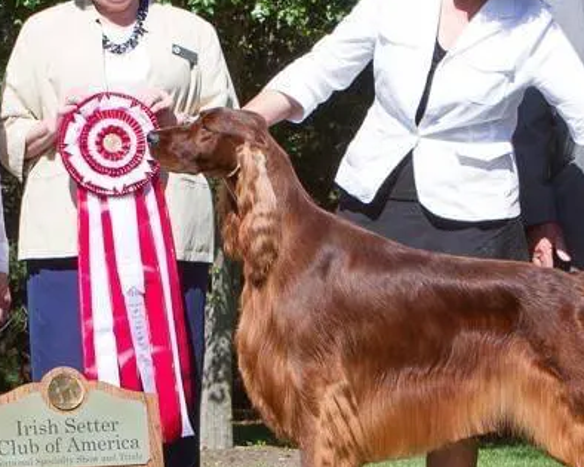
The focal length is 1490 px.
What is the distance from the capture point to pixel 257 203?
4061 millimetres

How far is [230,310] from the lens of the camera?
13.1 metres

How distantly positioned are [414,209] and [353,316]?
57cm

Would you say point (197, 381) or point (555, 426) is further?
point (197, 381)

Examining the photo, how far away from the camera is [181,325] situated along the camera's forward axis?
4.76m

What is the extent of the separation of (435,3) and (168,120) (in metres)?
0.89

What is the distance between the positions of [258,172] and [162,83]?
77 centimetres

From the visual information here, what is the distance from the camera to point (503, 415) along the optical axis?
4.03 metres

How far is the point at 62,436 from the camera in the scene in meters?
4.36

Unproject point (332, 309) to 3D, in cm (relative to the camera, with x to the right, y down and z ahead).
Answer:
(11, 20, 403)

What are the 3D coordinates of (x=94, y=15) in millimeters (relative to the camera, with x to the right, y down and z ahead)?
(-622, -689, 4770)

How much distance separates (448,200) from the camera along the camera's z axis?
4.40m

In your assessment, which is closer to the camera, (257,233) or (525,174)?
(257,233)

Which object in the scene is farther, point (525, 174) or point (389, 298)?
point (525, 174)

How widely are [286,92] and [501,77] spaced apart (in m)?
0.66

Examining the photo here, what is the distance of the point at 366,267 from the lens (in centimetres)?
404

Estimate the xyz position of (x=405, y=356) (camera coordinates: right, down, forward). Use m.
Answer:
(0.31, 0.33, 4.03)

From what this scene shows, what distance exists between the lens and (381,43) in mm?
4477

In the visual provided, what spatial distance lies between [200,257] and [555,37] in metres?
1.31

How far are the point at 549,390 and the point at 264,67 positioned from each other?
945cm

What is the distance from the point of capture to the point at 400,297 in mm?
4007
